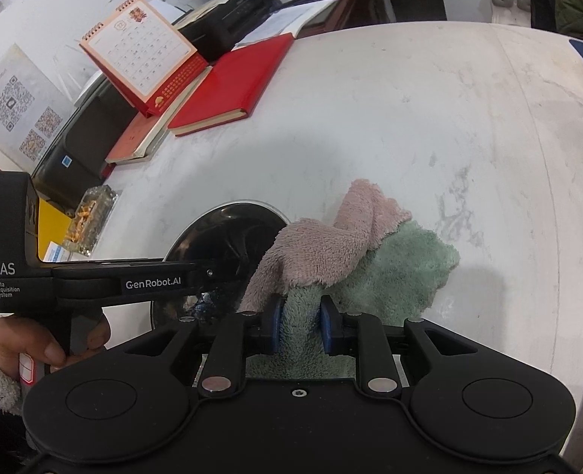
(1) Estimate how far from the lens the pink-and-green cloth at (332, 249) is. Answer in a sentence.
Solution: The depth is 14.2 cm.
(2) Depth order question: does the spot at pixel (510, 122) come after the spot at pixel (271, 123) going away from the camera? Answer yes or no.
Solution: No
(3) Looking at this photo, would you say the spot at pixel (305, 294) is nearer to the camera than the spot at pixel (152, 122)? Answer yes or no.
Solution: Yes
